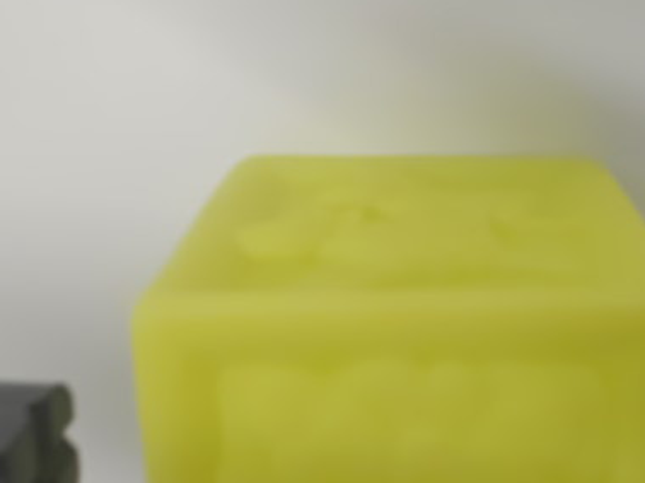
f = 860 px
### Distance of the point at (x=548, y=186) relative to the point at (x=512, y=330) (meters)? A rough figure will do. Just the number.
0.04

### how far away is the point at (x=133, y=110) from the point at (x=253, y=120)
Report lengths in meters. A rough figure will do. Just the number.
0.02

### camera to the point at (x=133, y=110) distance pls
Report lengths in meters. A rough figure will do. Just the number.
0.13

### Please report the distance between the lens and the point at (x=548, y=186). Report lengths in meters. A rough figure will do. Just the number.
0.11

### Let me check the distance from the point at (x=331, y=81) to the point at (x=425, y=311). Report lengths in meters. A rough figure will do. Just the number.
0.05

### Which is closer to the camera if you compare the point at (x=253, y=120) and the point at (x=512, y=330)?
point at (x=512, y=330)

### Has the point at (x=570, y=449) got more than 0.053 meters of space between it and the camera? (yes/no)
Yes

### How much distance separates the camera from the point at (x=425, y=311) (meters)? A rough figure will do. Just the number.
0.08

